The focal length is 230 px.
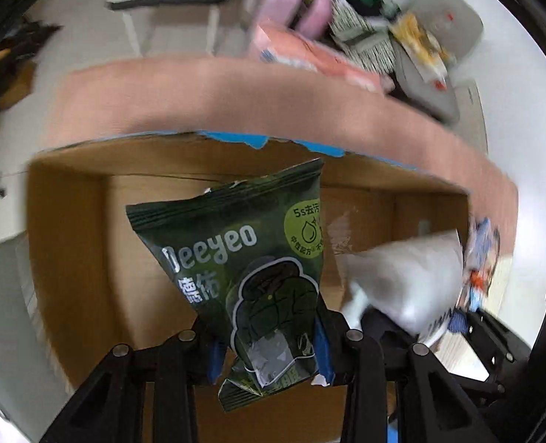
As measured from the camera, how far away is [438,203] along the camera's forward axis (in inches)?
7.04

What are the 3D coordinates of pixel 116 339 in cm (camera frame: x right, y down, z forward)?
(-16.3, 12.1, 17.1)

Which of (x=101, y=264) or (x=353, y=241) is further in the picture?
(x=353, y=241)

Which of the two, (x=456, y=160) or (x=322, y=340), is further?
(x=456, y=160)

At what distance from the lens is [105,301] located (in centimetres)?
16.3

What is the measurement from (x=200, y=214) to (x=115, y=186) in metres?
0.153

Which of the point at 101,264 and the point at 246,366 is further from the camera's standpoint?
the point at 101,264

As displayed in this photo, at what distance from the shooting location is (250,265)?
82mm

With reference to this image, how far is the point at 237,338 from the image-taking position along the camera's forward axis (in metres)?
0.083

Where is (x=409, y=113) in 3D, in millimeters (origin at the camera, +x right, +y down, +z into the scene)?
(196, -158, 256)

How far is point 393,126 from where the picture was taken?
0.249m

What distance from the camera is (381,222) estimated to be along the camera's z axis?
244 mm

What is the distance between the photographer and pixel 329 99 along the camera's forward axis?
0.222 m

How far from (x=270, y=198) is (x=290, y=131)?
0.154m

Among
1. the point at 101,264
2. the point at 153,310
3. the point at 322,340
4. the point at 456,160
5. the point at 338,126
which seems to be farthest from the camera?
the point at 456,160

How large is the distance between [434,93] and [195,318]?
105.0 centimetres

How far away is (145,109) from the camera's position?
0.174m

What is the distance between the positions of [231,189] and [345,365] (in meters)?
0.076

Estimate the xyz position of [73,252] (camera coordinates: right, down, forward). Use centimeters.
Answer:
(-15.0, 2.2, 12.0)

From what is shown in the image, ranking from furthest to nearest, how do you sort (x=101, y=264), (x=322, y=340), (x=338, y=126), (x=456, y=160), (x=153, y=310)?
(x=456, y=160) → (x=338, y=126) → (x=153, y=310) → (x=101, y=264) → (x=322, y=340)

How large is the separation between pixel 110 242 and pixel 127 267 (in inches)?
1.13

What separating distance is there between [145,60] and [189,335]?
0.832 ft

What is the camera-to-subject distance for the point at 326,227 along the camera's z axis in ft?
0.744
